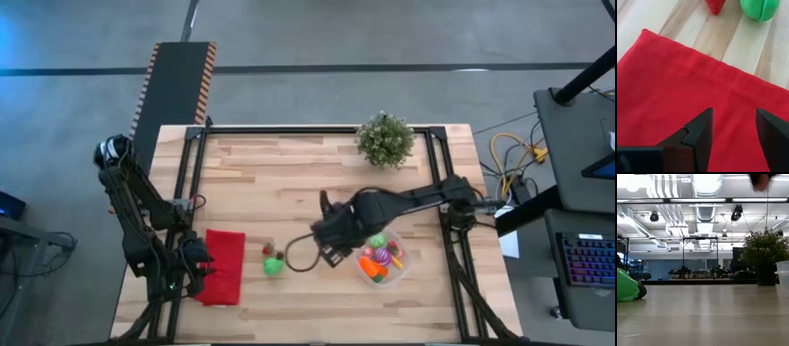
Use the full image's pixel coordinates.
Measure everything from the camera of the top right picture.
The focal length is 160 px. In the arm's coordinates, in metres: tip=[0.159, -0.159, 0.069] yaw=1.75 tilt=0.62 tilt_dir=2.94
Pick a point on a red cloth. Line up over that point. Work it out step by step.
Red cloth: pixel (696, 100)
Where the gripper would land: (712, 117)
Error right in the image: about -0.021 m
Error up in the image: about 0.020 m
Image right, in the arm's axes = (cos(yaw), sin(yaw)) = (cos(1.75), sin(1.75)) = (-0.178, 0.984)
Image up, in the arm's axes = (-sin(yaw), cos(yaw)) = (-0.984, -0.178)
Move = error right * image right + error up * image up = -0.021 * (-0.178, 0.984) + 0.020 * (-0.984, -0.178) = (-0.016, -0.024) m
Target = tip + move = (0.159, -0.159) + (-0.016, -0.024) = (0.143, -0.183) m
Distance to move = sqrt((-0.016)^2 + (-0.024)^2) = 0.029 m
Lined up before moving (within 0.02 m)? 0.029 >= 0.02, so no
